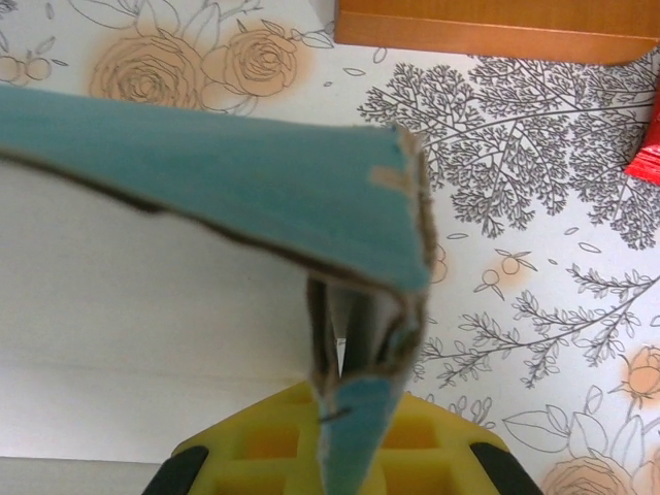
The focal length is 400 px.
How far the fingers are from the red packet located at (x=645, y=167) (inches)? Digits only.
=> 5.9
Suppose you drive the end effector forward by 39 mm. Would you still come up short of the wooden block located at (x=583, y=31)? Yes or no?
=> yes
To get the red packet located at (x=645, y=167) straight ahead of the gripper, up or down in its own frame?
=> up
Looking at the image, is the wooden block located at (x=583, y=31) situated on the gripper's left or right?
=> right
